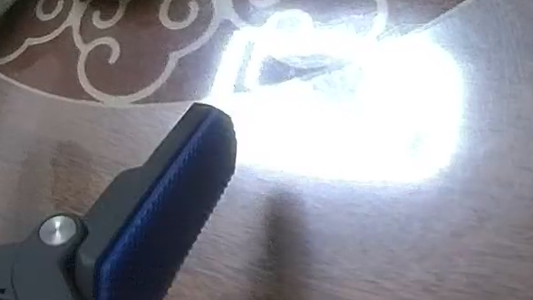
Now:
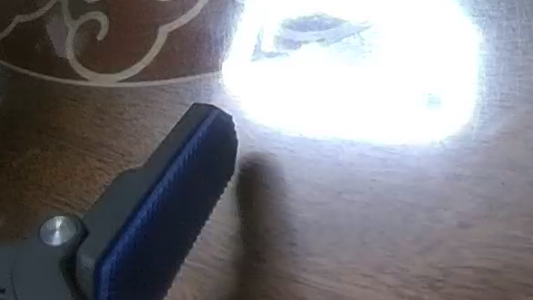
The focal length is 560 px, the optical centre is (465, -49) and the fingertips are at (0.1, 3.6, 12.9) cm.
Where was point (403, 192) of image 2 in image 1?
[400, 205]
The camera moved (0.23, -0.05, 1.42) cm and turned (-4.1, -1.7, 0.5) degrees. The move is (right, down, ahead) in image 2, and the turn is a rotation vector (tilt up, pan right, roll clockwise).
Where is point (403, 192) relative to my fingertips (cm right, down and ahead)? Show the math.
In image 1: (400, 205)
Lens distortion: too large to triangulate
Estimated depth ≈ 11.1 cm
Right of the camera ≈ -1.3 cm
Down from the camera ≈ 5.2 cm
Offset = (right, down, depth) - fingertips = (-1.3, 5.2, 11.1) - (0.1, 3.6, 12.9) = (-1.4, 1.6, -1.8) cm
Between the fingers? yes
